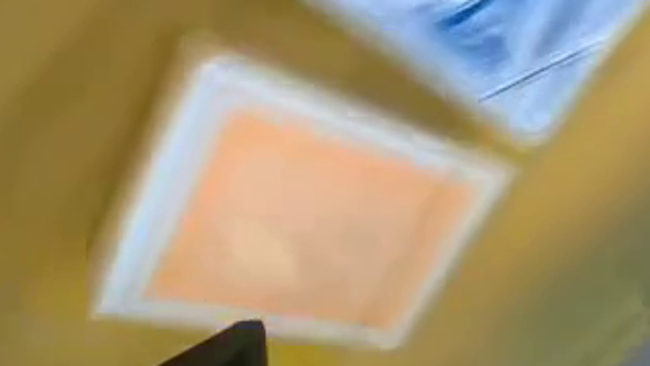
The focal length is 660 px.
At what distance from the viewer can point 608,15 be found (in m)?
0.161

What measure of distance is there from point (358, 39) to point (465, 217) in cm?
5.7

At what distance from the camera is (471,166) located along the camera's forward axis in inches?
6.80

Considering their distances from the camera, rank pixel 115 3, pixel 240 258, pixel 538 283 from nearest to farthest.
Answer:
pixel 115 3, pixel 240 258, pixel 538 283

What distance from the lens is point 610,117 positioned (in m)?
0.193

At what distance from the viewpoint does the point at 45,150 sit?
151 mm

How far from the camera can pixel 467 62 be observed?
0.509 feet

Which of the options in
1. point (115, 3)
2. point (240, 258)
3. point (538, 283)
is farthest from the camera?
point (538, 283)

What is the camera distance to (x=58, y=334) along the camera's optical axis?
171 millimetres

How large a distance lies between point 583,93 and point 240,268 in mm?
111

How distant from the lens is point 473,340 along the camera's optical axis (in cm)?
19.4

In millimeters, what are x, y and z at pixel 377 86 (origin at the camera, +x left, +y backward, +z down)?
(-14, -168, -24)

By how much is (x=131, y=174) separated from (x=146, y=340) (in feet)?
0.169

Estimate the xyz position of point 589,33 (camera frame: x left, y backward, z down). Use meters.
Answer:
(-0.067, -0.163, -0.038)

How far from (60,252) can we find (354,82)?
8.0 centimetres

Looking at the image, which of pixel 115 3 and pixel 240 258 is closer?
pixel 115 3

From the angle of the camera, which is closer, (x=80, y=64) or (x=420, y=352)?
(x=80, y=64)

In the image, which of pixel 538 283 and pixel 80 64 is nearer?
pixel 80 64

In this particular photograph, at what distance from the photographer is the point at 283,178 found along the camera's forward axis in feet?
0.512

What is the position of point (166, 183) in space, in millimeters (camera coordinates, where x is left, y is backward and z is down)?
(33, -146, 0)

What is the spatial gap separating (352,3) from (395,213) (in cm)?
5.8

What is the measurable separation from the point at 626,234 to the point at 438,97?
0.067 m

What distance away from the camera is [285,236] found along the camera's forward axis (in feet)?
0.540
